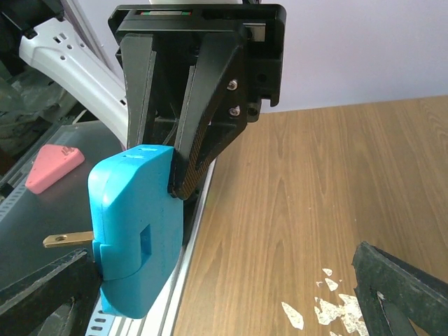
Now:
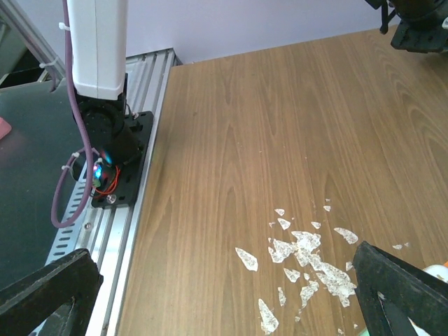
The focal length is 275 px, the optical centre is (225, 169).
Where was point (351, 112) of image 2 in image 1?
[403, 179]
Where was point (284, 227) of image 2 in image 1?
[331, 288]
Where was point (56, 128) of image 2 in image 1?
hidden
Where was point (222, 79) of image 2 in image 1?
[276, 133]
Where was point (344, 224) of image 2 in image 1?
hidden
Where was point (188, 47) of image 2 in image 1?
hidden
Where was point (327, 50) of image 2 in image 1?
[379, 114]
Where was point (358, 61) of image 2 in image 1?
[411, 128]
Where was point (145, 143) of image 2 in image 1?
[200, 187]
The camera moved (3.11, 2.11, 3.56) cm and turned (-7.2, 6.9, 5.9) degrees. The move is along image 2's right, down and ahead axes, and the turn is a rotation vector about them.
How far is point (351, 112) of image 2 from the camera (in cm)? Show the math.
Same point in image 1: (403, 179)
Lens distortion: small
Corrected for the turn = (403, 179) rotated by (7.2, -6.9, -5.9) degrees = (359, 129)
Shift in y = 129 - 112 = 17 px
Pixels from centre = 129 - 169 = -40 px
Depth = (focal length * move down - pixels from centre * move ahead) / shift = (275 * 2.11 - (-40) * 3.56) / 17 = (580.25 - (-142.4)) / 17 = 722.65 / 17 = 42.5 cm
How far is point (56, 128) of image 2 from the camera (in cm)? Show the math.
Same point in image 1: hidden, so can't triangulate
Depth by eye ≈ 55.8 cm
